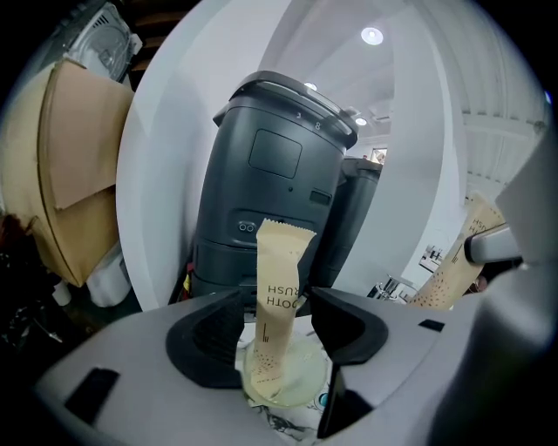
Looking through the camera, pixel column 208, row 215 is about 40.7 cm away.
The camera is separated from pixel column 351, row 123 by 36.9 cm.
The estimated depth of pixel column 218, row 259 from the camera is 44.4 cm.
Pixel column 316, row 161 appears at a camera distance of 43.5 cm.
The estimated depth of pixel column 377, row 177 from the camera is 65.8 cm.
